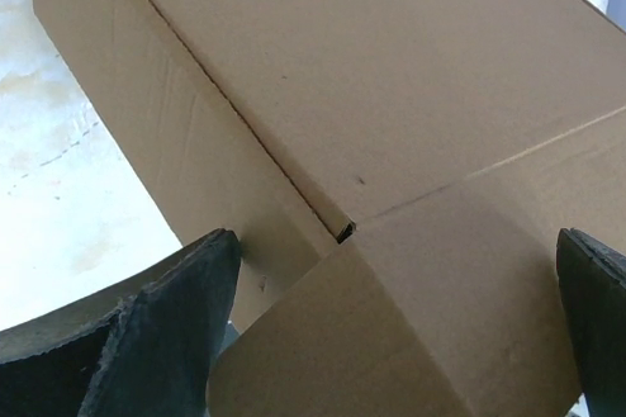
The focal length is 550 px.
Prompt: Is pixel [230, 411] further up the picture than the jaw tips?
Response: no

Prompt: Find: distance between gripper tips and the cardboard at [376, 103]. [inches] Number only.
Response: 1.7

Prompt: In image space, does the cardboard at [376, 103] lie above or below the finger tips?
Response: above

